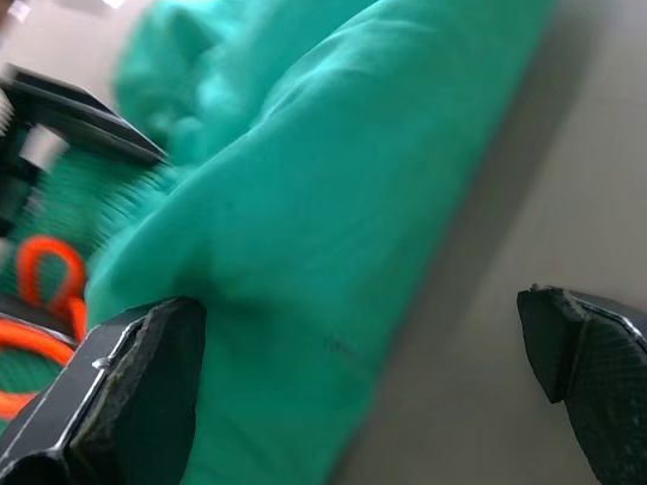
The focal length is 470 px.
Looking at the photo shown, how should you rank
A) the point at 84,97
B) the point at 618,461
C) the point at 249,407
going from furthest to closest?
the point at 84,97 > the point at 249,407 > the point at 618,461

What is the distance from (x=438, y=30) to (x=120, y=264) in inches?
3.24

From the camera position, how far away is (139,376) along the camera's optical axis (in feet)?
0.211

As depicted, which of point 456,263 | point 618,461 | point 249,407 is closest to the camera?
point 618,461

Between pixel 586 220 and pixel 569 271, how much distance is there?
0.042 feet

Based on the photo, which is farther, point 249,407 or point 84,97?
point 84,97

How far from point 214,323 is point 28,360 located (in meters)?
0.072

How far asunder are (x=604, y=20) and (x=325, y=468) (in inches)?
5.05

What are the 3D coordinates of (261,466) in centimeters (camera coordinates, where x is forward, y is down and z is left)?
(9.1, 4.4, 1.2)

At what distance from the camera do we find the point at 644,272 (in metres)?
0.094

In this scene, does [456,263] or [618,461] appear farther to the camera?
[456,263]

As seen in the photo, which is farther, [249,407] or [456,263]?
[456,263]

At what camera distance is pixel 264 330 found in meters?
0.093

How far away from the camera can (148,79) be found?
0.180 metres

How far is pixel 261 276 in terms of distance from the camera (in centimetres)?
9.1

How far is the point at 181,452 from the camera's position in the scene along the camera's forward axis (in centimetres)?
7.6

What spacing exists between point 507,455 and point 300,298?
0.171 feet

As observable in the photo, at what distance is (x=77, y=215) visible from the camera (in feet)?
0.583

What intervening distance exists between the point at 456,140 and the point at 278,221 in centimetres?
4.4

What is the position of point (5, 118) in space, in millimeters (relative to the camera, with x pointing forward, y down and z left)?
(194, -51, 131)

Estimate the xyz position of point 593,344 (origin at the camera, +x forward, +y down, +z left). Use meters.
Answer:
(0.077, 0.017, -0.045)

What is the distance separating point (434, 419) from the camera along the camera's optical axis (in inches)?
4.01

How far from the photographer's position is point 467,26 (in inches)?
4.05
